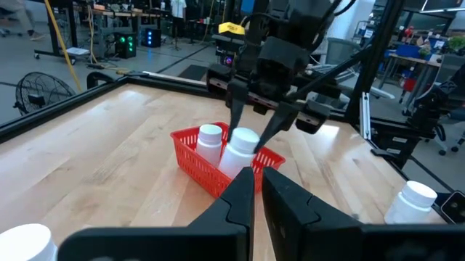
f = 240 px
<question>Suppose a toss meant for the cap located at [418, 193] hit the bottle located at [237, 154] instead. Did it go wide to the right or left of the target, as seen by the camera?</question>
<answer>left</answer>
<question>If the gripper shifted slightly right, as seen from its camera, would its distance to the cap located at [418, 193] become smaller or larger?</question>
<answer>smaller</answer>
